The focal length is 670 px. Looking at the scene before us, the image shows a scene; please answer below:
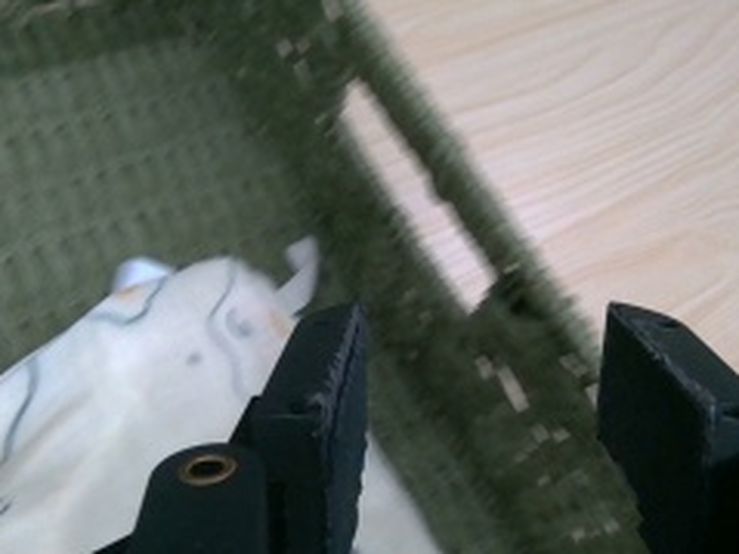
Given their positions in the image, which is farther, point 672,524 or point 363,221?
point 363,221

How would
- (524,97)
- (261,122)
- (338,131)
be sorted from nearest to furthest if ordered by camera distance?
(338,131), (261,122), (524,97)

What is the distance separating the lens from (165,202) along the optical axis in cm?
28.1

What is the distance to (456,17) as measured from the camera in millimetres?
372

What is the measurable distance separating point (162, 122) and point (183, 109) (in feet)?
0.04

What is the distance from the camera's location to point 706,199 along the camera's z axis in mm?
341

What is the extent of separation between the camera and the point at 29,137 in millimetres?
285

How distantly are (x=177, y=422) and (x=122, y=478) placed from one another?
2.4 cm

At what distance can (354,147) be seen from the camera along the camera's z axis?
22.3cm

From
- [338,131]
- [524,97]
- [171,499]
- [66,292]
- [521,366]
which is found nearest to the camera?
[171,499]

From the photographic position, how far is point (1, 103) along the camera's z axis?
0.950ft

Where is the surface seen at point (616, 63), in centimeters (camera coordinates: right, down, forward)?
(14.2, -12.2, 37.9)

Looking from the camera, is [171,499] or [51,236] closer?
[171,499]

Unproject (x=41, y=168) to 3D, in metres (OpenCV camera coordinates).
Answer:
(-0.129, -0.043, 0.279)

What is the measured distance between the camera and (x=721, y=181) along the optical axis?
0.35m

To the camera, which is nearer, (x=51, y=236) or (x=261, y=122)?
(x=51, y=236)

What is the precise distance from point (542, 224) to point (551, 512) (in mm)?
151

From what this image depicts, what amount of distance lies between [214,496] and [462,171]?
119 millimetres

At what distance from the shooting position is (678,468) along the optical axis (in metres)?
0.07

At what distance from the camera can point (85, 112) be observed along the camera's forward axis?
0.967 feet

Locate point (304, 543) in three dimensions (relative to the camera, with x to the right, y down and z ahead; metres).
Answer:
(-0.007, 0.030, 0.074)

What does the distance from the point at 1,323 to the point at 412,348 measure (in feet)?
0.48
